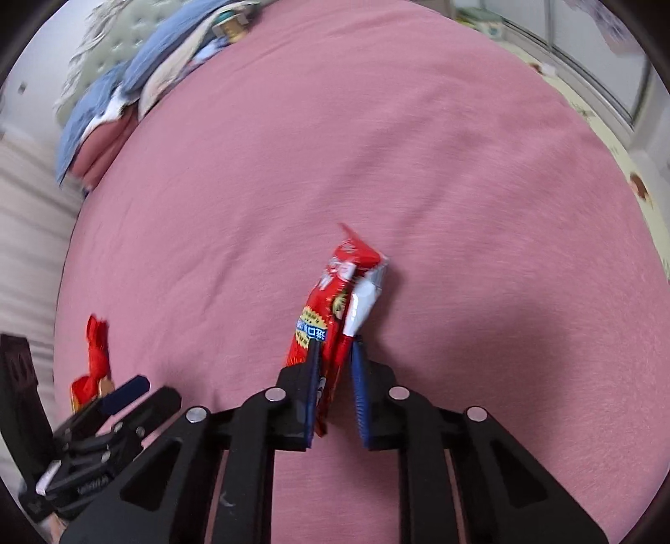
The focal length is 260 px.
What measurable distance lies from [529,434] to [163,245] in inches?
13.96

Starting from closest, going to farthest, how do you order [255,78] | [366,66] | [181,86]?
[366,66]
[255,78]
[181,86]

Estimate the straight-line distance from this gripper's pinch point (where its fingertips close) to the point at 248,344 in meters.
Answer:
0.064

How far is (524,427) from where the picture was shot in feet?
0.278

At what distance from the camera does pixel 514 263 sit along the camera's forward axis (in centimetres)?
11.0

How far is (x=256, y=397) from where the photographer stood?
0.075m

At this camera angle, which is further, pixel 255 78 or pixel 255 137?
pixel 255 78

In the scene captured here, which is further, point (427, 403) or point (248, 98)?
point (248, 98)

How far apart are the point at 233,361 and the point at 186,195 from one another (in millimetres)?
207

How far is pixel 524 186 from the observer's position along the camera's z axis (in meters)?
0.116

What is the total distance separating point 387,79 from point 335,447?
29.0 cm

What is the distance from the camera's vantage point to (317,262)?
153mm

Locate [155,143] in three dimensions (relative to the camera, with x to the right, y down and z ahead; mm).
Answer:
(-418, -326, 433)

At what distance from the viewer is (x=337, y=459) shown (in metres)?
0.117

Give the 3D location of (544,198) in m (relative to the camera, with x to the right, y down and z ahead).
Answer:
(0.126, -0.049, 0.109)

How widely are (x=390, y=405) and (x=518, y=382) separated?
7.5 centimetres

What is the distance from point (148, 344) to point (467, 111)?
14.17 inches

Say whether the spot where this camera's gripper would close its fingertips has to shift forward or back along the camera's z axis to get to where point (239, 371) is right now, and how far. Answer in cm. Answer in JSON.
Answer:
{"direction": "forward", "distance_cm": 2.7}

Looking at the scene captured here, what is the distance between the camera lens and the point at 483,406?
0.098 m

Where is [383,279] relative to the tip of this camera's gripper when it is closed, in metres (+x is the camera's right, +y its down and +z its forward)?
(0.026, -0.037, 0.006)

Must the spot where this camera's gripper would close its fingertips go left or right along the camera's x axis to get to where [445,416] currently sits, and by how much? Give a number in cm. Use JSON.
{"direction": "right", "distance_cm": 3.6}

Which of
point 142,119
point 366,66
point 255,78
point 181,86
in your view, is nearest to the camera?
point 366,66

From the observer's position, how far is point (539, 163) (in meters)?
0.114

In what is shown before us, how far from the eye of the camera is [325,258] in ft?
0.499

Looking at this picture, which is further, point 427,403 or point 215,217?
point 215,217

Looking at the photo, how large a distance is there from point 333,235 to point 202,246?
129 mm

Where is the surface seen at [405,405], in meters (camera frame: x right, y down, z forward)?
(0.022, 0.039, 0.071)
